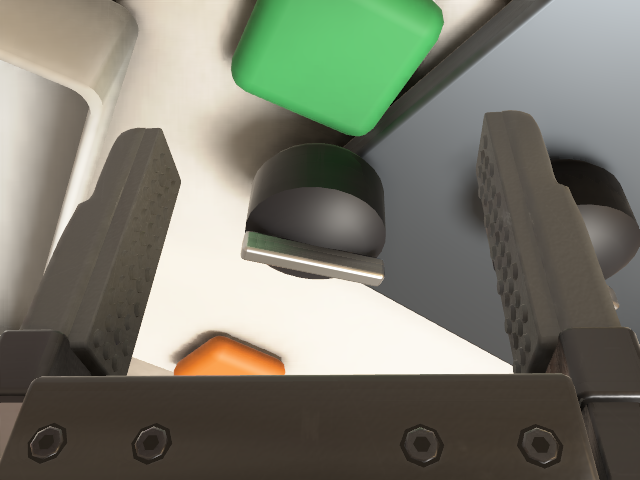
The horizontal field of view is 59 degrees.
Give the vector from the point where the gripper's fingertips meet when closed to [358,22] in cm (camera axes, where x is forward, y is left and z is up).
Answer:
(5.5, -1.2, 4.9)

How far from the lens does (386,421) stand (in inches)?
2.62

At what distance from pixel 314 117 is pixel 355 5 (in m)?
0.047

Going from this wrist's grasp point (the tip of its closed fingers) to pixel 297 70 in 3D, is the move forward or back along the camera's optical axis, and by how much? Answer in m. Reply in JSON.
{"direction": "forward", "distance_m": 0.070}

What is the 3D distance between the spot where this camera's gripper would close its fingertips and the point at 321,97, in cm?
8.4

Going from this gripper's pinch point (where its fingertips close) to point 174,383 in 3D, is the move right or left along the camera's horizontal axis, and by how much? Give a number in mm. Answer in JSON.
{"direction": "left", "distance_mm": 19}

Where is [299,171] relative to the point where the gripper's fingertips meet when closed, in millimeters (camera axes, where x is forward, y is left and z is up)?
(84, 8, 5)

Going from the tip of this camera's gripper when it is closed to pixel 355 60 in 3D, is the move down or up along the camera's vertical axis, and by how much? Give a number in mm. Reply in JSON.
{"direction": "up", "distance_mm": 40}

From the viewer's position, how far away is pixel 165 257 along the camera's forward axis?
0.311m

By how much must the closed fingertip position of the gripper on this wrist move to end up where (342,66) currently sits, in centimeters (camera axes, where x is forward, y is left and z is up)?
(6.8, -0.7, 3.9)

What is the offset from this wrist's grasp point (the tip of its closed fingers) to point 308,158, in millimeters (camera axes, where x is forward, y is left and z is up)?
(88, 5, 10)

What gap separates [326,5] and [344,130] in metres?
0.051

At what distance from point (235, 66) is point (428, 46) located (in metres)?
0.067

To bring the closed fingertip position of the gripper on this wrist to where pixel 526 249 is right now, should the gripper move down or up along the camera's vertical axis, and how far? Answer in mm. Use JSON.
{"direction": "down", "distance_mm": 22}

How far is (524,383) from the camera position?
0.224 ft

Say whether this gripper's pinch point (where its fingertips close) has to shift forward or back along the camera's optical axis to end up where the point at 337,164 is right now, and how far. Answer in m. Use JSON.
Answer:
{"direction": "forward", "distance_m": 0.087}

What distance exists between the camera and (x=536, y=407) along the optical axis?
6.6 centimetres

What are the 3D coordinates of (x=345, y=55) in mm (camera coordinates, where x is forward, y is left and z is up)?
(193, -9, 62)

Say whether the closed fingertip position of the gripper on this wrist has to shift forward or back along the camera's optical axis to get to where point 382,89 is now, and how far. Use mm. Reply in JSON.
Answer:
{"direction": "forward", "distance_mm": 74}

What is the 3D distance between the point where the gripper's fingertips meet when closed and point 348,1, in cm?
7.4
